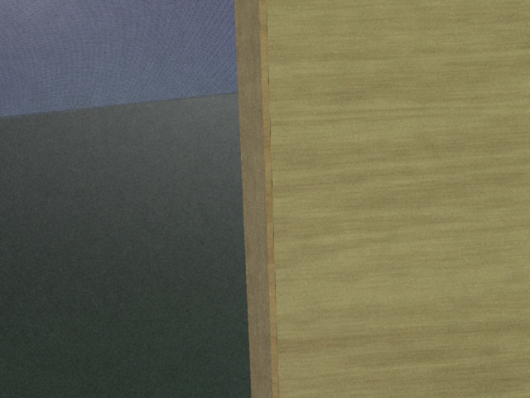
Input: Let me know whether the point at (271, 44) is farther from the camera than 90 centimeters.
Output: No
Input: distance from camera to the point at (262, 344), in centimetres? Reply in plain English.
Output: 59.2 centimeters.
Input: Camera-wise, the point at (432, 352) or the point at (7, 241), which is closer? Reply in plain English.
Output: It's the point at (432, 352).
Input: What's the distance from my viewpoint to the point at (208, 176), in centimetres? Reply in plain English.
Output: That's 117.4 centimeters.
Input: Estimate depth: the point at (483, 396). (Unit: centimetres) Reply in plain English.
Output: It's 53.9 centimeters away.
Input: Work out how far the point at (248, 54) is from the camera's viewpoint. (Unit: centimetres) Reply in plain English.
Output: Roughly 55.4 centimeters.
